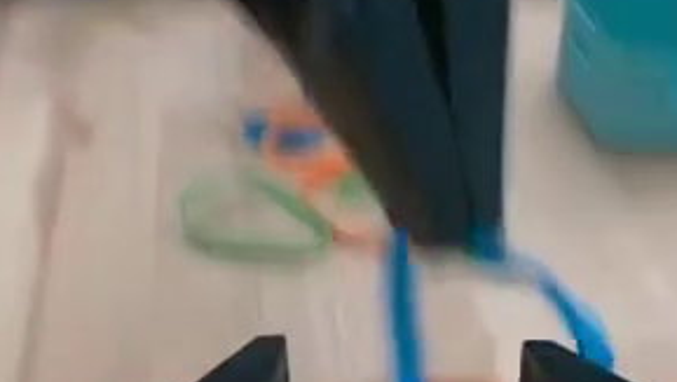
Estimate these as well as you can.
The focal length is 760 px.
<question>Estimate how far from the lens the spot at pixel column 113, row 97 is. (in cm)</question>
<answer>42.8</answer>
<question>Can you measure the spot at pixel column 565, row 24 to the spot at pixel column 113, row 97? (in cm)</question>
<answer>25.4</answer>
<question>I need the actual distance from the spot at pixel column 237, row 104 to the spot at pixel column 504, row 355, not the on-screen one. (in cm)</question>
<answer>20.4</answer>
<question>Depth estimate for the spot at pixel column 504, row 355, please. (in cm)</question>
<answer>31.8</answer>
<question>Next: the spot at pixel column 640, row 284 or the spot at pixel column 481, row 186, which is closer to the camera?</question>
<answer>spot at pixel column 481, row 186</answer>
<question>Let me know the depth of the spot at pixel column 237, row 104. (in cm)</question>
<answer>42.9</answer>
